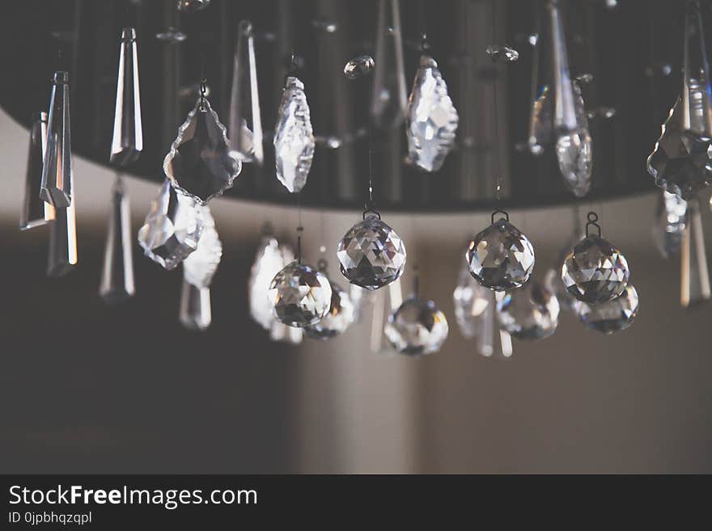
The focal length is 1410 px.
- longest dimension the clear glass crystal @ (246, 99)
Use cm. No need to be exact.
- 7 cm
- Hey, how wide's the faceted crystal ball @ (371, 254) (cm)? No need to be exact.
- 3 cm
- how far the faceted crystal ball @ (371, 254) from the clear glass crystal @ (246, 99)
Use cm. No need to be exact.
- 11 cm
